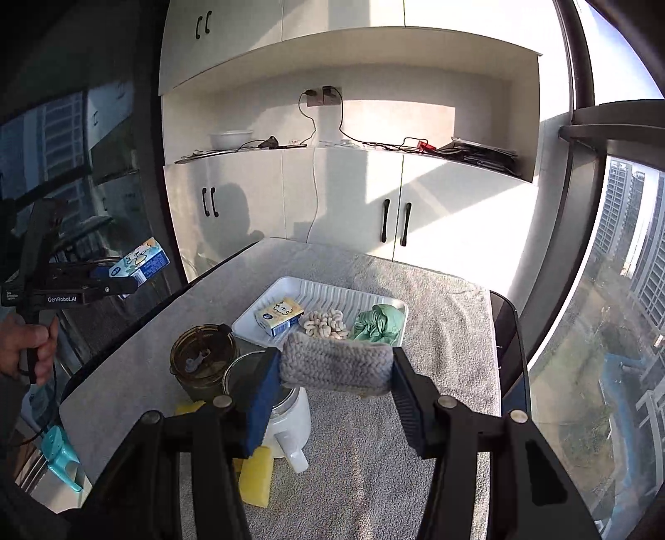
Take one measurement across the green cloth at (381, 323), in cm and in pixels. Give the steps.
Actual size ≈ 7.6 cm
Edge pixels: (355, 320), (402, 326)
Apparent size = sqrt((402 - 355)^2 + (326 - 320)^2) = 47 px
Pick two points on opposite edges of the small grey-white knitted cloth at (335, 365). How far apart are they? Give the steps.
Actual size ≈ 2.2 cm
Edge pixels: (332, 390), (339, 340)
Apparent size = sqrt((339 - 332)^2 + (390 - 340)^2) = 50 px
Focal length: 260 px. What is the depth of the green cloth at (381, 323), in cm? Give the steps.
Distance = focal length * actual size / apparent size = 260 * 7.6 / 47 = 42.0 cm
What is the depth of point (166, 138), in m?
0.907
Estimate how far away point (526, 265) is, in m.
0.573
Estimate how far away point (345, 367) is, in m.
0.103
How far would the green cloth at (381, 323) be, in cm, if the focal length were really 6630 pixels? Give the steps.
Distance = focal length * actual size / apparent size = 6630 * 7.6 / 47 = 1072.1 cm
